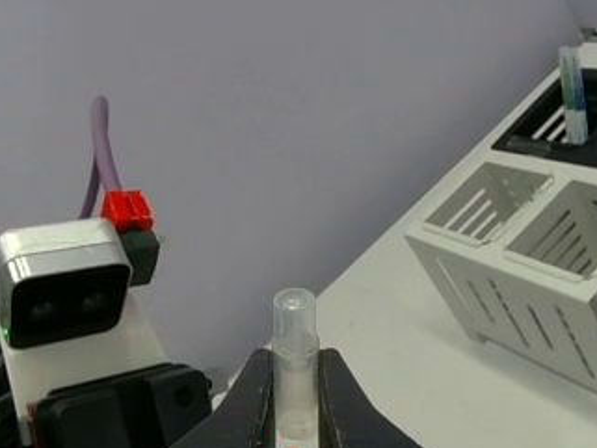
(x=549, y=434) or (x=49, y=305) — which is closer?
(x=49, y=305)

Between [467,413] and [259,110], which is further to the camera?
[259,110]

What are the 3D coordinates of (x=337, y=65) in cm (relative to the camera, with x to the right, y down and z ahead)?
(4.4, -17.7, 83.3)

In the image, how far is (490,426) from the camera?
0.562 meters

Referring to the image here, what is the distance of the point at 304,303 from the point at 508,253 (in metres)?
0.393

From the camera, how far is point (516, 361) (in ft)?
1.958

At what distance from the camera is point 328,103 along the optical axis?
838mm

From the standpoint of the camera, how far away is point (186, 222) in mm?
794

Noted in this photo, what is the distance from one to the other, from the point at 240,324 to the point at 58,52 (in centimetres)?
35.4

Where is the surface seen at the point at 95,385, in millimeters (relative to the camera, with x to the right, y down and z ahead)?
(-70, 56, 252)

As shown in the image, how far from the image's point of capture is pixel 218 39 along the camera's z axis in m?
0.767

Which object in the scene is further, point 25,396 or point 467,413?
point 467,413

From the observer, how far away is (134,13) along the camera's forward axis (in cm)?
72.5

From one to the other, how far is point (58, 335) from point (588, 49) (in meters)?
0.829

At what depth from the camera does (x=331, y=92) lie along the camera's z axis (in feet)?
2.750

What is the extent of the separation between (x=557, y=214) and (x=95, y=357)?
0.367 m

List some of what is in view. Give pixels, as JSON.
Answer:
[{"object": "white box", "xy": [588, 261]}]

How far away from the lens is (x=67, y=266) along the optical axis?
239 millimetres
